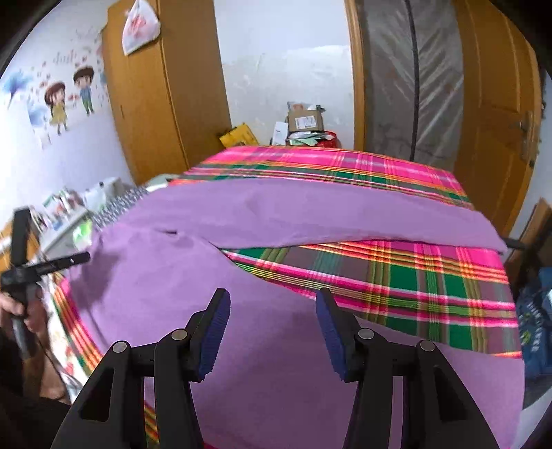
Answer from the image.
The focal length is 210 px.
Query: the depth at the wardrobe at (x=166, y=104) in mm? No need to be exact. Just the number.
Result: 961
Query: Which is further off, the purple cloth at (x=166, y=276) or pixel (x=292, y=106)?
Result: pixel (x=292, y=106)
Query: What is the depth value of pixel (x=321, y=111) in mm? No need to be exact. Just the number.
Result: 1198
